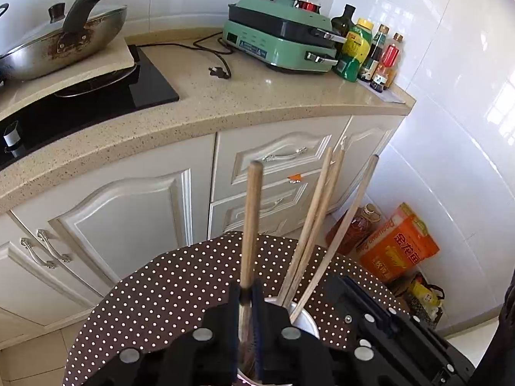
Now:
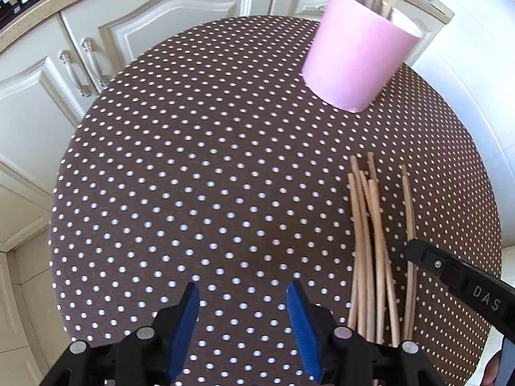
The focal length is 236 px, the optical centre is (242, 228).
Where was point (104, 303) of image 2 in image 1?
out of view
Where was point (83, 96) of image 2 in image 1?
[50, 268]
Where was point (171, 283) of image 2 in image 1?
out of view
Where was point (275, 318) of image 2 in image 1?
out of view
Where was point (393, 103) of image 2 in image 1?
hidden
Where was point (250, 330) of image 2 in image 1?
out of view
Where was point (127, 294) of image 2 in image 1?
out of view
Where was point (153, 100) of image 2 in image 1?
hidden
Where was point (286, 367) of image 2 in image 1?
out of view
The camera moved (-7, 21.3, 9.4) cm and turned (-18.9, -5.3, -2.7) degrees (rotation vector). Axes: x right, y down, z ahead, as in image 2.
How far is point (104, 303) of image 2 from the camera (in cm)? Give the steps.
Same point in image 1: out of view, so can't triangulate
Depth by eye ≈ 13.6 cm
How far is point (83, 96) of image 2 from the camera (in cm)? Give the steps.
Same point in image 1: (50, 268)
Lens distortion: too large to triangulate
Depth by eye ≈ 36.1 cm
